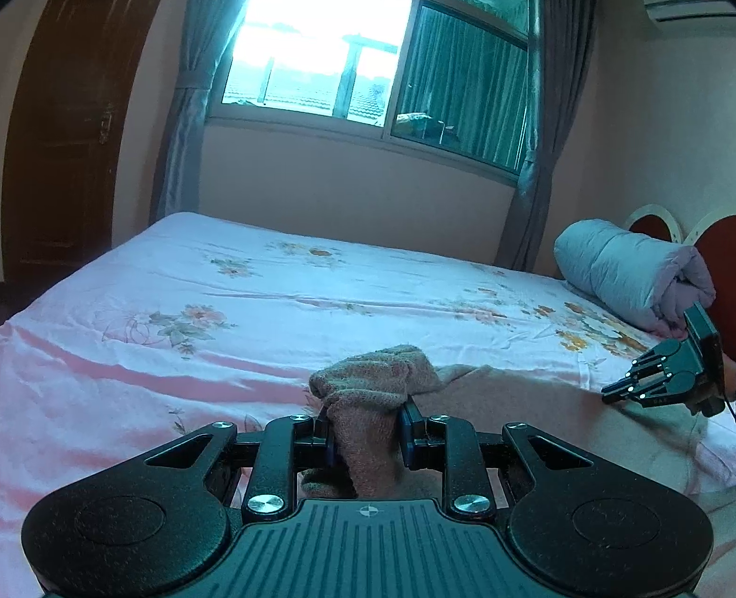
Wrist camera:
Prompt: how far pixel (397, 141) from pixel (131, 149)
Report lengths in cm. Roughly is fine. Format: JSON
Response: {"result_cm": 118}

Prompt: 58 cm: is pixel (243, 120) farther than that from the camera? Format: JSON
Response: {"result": true}

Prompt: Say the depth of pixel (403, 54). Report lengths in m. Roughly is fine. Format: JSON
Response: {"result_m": 1.41}

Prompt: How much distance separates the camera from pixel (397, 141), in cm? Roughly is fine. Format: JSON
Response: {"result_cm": 149}

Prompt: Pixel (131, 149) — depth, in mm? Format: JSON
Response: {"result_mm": 1151}

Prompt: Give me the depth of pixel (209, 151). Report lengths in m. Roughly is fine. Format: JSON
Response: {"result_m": 1.27}

